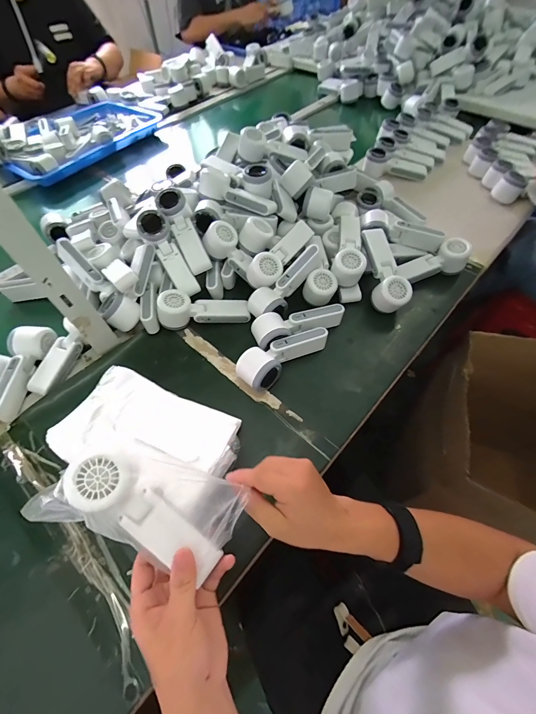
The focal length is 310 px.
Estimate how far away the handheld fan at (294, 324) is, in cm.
56.7
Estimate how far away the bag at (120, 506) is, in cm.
30.0
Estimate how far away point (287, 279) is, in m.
0.554
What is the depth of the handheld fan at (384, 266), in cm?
59.9
